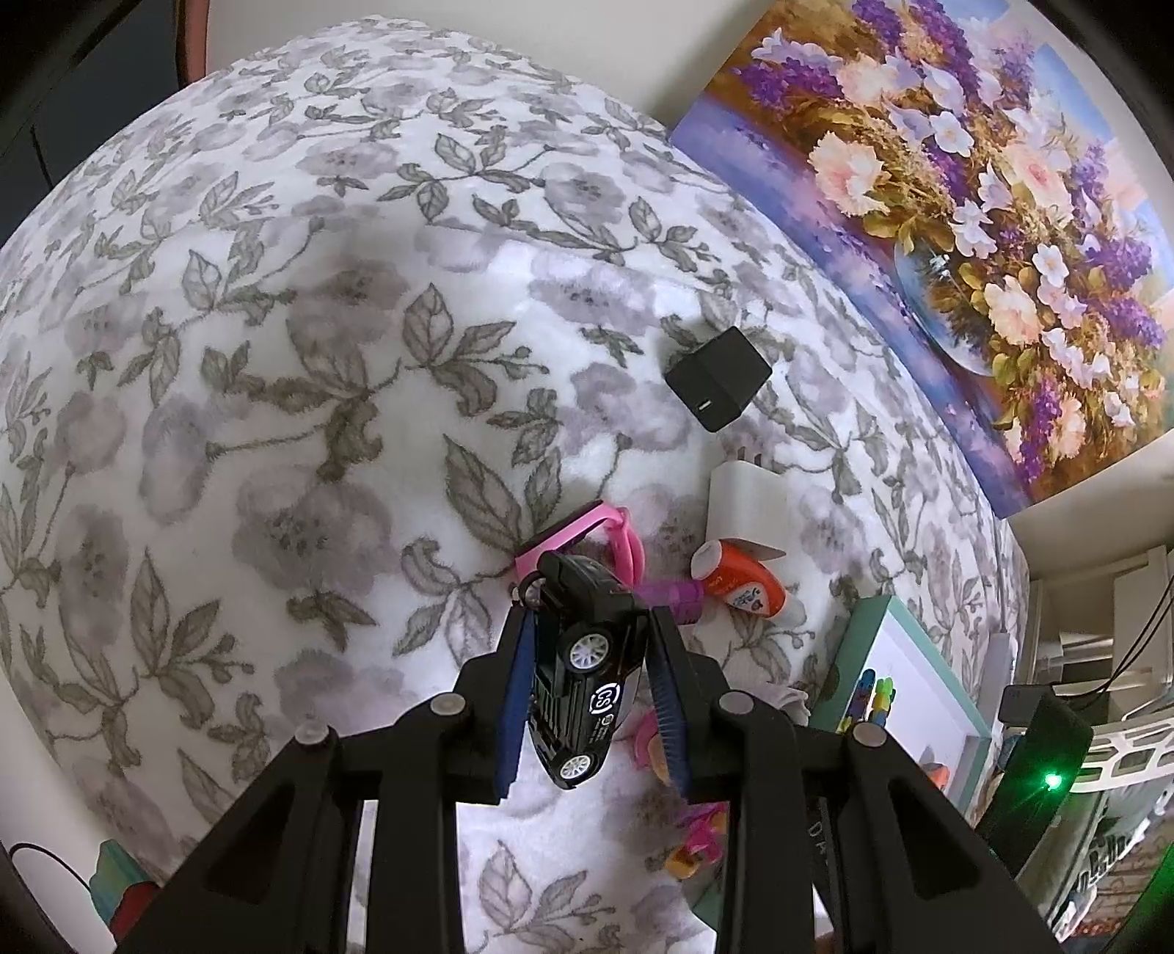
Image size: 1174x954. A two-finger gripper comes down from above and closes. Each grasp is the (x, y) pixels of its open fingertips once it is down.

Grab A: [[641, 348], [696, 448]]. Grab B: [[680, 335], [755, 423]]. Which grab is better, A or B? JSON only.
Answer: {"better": "B", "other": "slips"}

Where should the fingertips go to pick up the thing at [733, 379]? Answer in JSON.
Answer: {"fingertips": [[682, 340], [751, 419]]}

